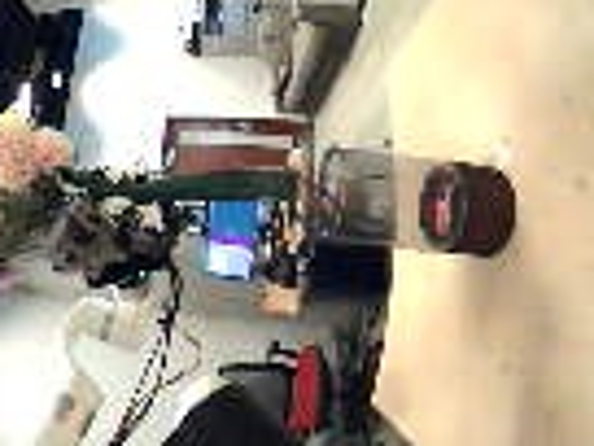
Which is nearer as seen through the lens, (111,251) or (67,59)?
(111,251)

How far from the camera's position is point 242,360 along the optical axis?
252.6 centimetres

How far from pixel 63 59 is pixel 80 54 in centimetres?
31.0

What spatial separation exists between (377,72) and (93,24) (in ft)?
15.522

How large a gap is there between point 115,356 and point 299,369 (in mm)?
1338

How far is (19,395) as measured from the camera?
60.20 inches

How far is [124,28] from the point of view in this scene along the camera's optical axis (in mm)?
4376

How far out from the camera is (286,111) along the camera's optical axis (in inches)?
160.08

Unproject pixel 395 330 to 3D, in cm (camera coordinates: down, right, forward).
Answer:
(21.6, 21.9, 72.3)

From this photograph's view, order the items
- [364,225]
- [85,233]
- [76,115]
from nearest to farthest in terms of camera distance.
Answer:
[85,233]
[364,225]
[76,115]

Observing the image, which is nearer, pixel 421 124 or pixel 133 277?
pixel 133 277

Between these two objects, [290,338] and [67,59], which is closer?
[290,338]

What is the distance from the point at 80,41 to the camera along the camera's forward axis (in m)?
4.215

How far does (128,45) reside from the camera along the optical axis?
4.332 m

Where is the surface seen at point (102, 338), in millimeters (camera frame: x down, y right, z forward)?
(219, -334, 507)

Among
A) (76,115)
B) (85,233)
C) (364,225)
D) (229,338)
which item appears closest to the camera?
(85,233)

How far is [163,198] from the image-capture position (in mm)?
390

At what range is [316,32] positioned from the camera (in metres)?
2.968

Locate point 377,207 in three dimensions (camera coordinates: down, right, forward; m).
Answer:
(-0.017, 0.094, 0.406)

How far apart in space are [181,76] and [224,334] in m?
3.634

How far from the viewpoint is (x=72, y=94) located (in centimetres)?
403.5

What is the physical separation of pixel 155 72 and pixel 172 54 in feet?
1.290

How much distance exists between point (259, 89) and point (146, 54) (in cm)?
182.0
